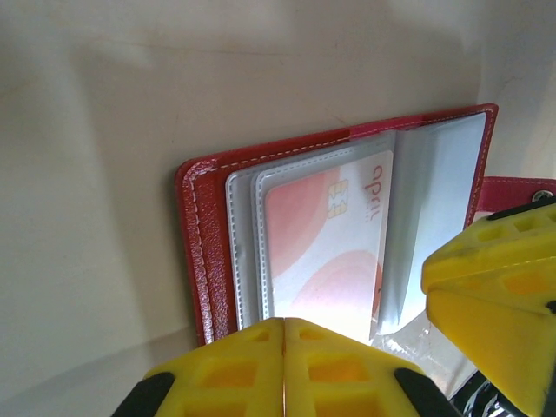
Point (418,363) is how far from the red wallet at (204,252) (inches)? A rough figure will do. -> The real-world distance between the red wallet at (204,252) and point (418,363) is approximately 8 inches.
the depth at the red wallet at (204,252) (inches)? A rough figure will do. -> The range from the camera to the red wallet at (204,252) is 3 inches.
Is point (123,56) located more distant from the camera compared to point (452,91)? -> No.
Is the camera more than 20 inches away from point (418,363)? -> No.
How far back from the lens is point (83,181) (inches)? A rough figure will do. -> The z-distance from the camera to point (83,181) is 3 inches.
